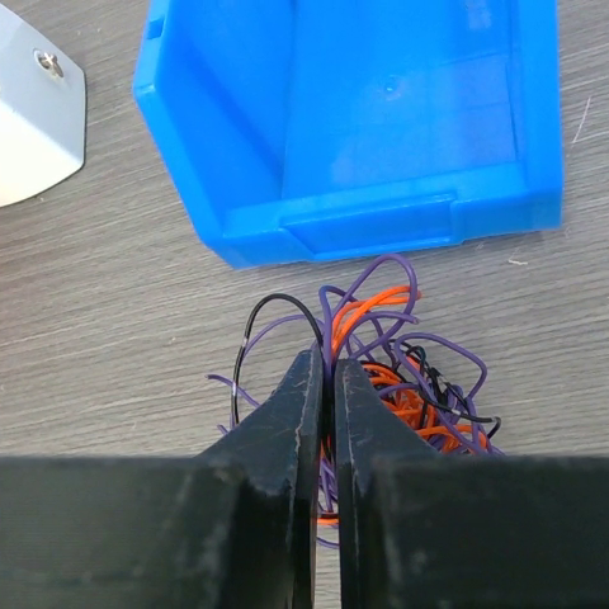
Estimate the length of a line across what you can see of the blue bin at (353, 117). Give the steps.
Real size ≈ 15.2 cm
Opposite edges: (152, 133), (560, 133)
Size in the image = 560 - 152 = 408 px
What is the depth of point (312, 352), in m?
0.145
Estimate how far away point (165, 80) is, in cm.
21.1
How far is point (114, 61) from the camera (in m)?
0.409
